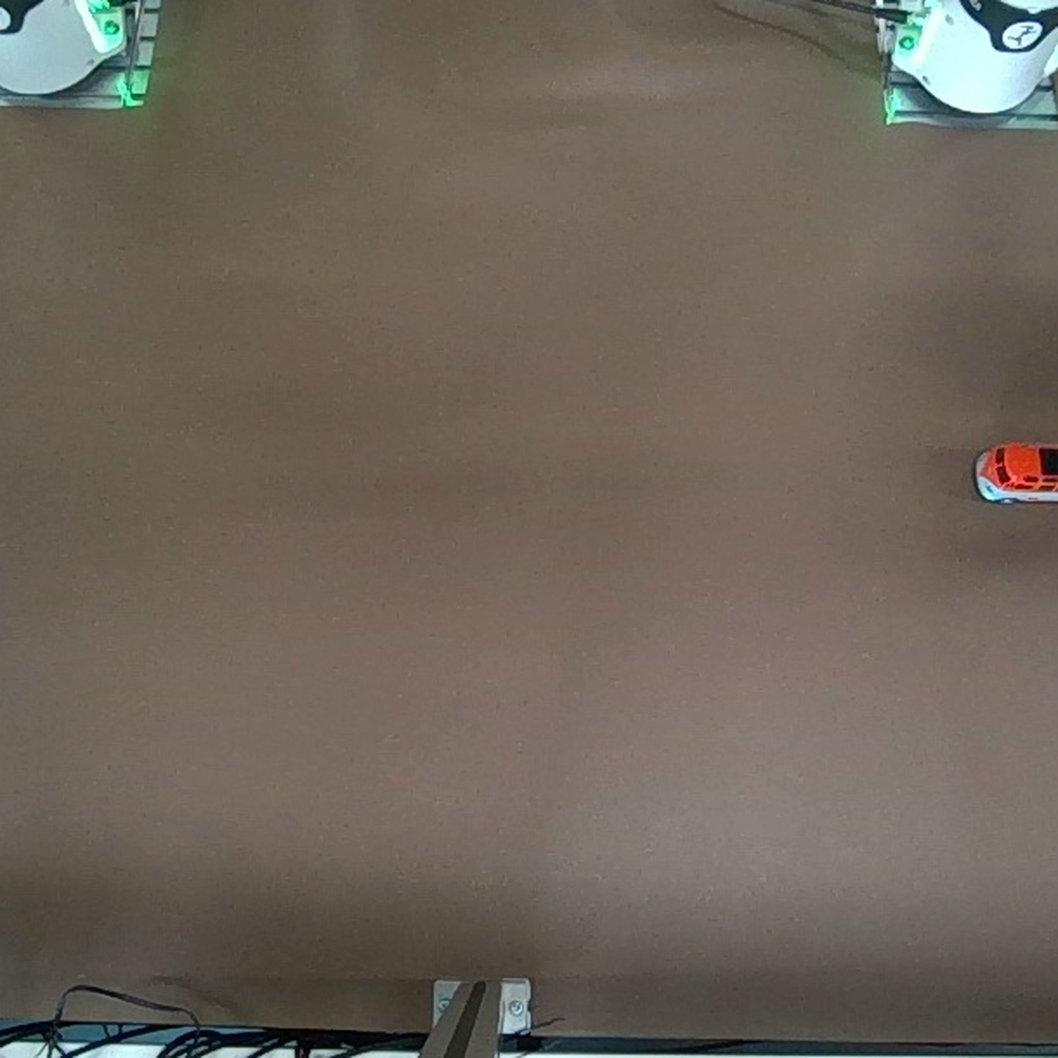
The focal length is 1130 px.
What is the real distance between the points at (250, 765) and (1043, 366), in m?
0.871
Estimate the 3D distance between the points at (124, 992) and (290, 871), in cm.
16.6
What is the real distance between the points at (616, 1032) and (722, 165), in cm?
86.4
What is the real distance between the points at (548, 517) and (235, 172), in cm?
51.4
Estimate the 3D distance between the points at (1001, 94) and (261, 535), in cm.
91.3
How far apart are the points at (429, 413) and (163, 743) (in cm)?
40.1
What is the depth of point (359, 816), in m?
1.009
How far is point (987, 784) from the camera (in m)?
1.018
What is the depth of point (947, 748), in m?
1.026
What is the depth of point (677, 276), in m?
1.182
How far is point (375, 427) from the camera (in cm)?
113.0
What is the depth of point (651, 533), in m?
1.091
